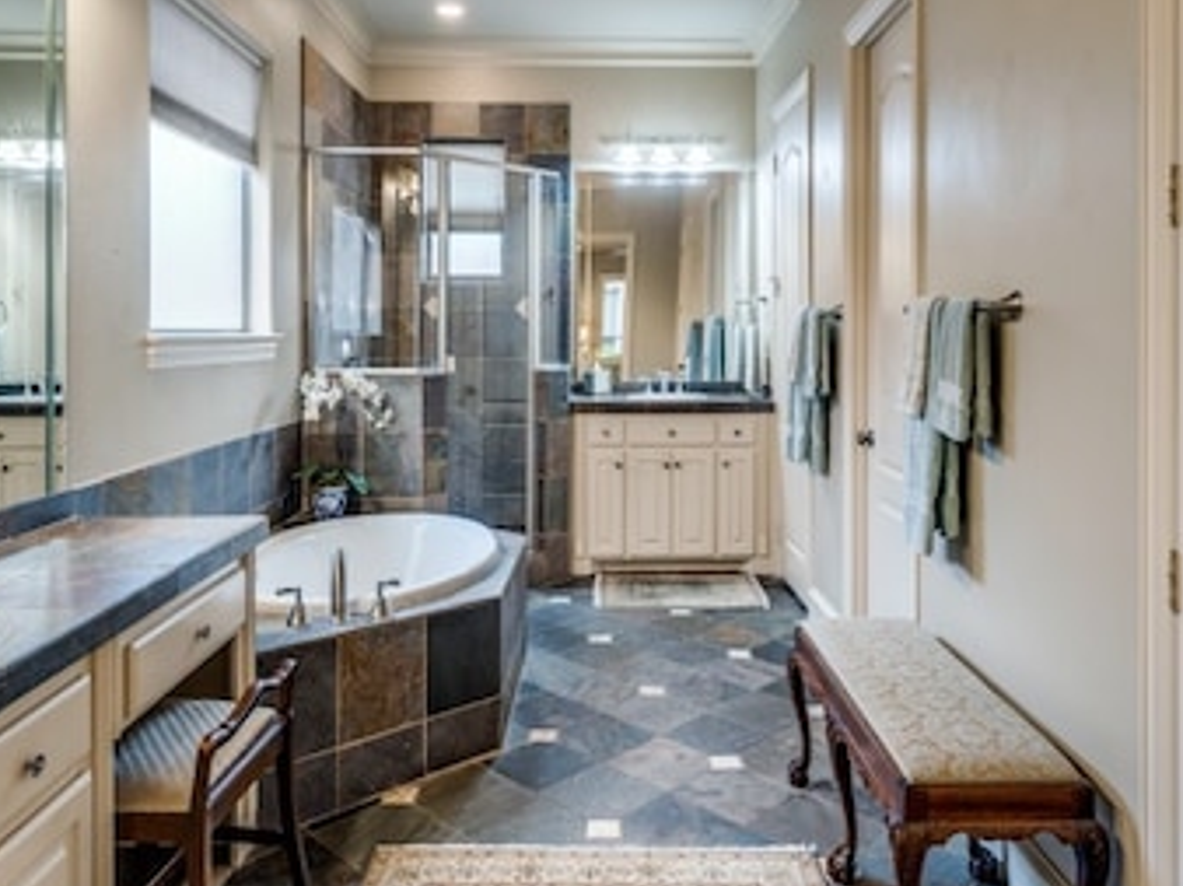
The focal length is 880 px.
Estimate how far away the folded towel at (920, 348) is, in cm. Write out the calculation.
Edges: (929, 295), (907, 417)
Physical size ~ 32.3 cm
Size in pixels = sqrt((929 - 907)**2 + (417 - 295)**2) = 124 px
Distance = focal length * physical size / size in pixels = 880 * 32.3 / 124 = 229.2 cm
